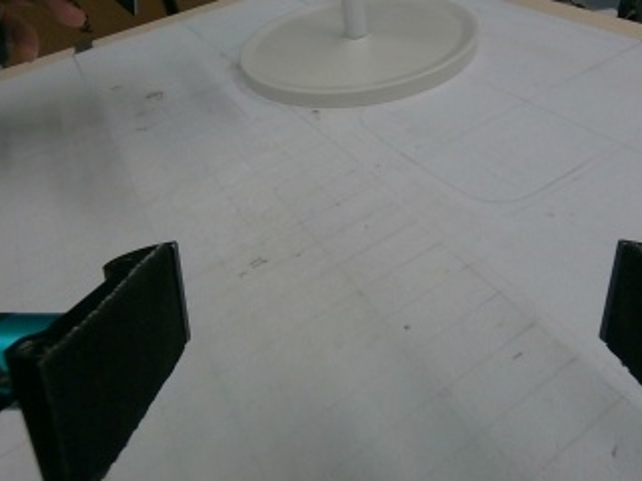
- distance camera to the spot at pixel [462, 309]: 18.1 cm
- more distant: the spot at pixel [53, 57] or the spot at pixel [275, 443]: the spot at pixel [53, 57]
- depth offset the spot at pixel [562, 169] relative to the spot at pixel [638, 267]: 15.1 cm
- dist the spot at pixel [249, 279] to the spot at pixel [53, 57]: 43.5 cm
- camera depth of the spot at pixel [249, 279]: 21.2 cm
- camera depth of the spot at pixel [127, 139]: 33.3 cm
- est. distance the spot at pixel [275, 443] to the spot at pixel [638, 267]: 12.7 cm
